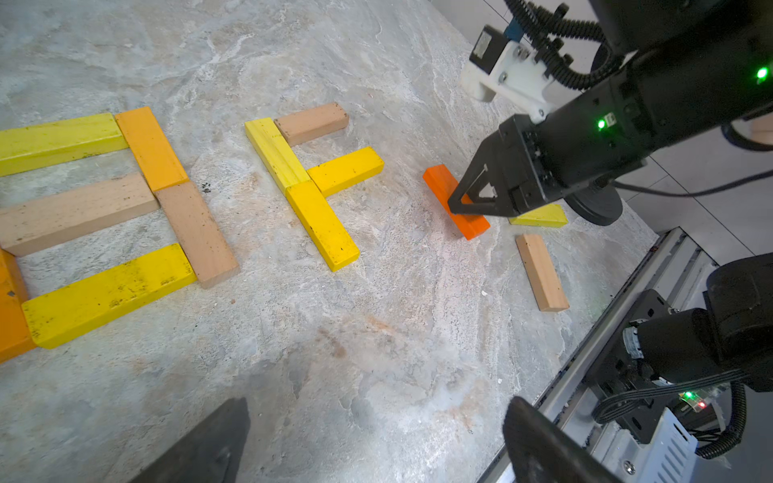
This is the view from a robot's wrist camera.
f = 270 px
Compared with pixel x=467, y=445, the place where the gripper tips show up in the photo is higher.
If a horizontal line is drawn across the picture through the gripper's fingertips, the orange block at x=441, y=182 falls above it.
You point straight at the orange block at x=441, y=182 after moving 7.8cm right and 1.3cm up.
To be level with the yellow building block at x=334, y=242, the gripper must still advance 16.6cm.
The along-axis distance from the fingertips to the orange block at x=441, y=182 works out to 25.9cm.
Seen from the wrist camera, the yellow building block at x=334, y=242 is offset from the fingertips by 3.8cm left.
